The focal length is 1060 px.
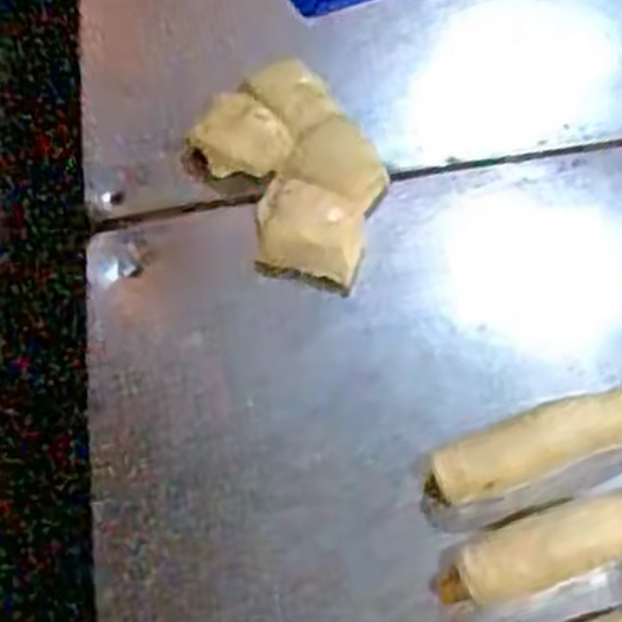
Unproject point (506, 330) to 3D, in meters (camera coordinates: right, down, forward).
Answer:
(0.106, 0.011, 0.568)

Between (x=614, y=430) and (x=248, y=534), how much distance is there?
0.589 ft

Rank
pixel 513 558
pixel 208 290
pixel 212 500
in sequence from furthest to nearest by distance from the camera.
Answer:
1. pixel 208 290
2. pixel 212 500
3. pixel 513 558

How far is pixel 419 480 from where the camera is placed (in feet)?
1.699

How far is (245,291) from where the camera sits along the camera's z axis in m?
0.575

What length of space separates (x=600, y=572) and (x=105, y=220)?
1.088 feet

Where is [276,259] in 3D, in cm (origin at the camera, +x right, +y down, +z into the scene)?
(-1.9, -2.8, 58.1)

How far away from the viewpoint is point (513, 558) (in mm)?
469

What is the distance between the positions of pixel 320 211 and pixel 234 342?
0.089 meters

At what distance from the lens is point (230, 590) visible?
1.628 feet

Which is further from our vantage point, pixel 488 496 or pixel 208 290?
pixel 208 290

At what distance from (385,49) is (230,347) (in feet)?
0.792

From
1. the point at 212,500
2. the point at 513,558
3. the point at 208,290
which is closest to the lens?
the point at 513,558

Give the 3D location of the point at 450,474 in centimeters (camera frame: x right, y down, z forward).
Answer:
(6.6, 7.6, 49.6)

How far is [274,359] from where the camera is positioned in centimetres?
55.6

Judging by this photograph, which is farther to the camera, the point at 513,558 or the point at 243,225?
the point at 243,225

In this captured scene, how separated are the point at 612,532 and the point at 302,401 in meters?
0.166

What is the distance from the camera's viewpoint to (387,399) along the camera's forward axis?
545 mm

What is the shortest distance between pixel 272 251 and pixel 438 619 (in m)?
0.214

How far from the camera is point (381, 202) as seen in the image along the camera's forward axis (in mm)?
596

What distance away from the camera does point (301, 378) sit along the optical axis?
0.549 m

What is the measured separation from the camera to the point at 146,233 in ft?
2.000
